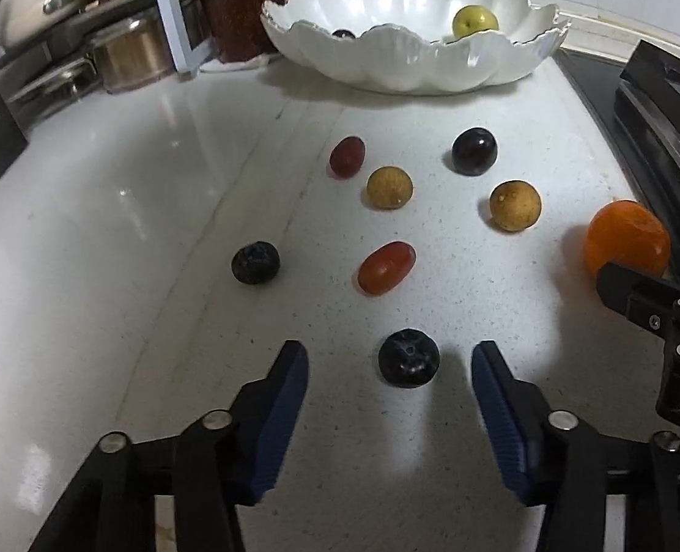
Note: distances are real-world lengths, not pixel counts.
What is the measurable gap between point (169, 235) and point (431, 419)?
0.171 m

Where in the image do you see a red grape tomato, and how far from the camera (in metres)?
[386, 268], 0.156 metres

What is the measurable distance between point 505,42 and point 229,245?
0.211 m

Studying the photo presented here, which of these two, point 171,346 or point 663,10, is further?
point 663,10

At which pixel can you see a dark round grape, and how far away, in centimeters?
[474,150], 19.3 centimeters

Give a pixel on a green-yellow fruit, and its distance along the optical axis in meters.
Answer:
(474, 22), 0.285 meters

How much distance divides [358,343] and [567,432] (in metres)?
0.095

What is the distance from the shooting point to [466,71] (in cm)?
21.9

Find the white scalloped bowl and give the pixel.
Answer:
[411,62]

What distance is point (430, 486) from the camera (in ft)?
0.368

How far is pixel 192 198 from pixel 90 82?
1.509 ft

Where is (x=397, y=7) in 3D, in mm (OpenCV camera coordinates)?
(60, -324, 366)

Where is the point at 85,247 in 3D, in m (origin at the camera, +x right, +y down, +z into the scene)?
(-0.173, -0.016, 0.210)

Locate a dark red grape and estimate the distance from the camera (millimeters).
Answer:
(347, 157), 208 millimeters

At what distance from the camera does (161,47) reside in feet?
1.167

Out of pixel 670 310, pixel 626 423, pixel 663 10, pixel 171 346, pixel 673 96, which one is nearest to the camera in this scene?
pixel 670 310

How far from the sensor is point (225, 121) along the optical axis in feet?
0.927

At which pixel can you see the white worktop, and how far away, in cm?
(118,216), 22.5 cm

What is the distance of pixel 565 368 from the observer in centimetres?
12.9

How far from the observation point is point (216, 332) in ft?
0.530

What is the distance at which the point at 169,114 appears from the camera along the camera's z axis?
0.313 m

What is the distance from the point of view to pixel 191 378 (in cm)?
14.9

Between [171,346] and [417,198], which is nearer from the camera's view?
[171,346]
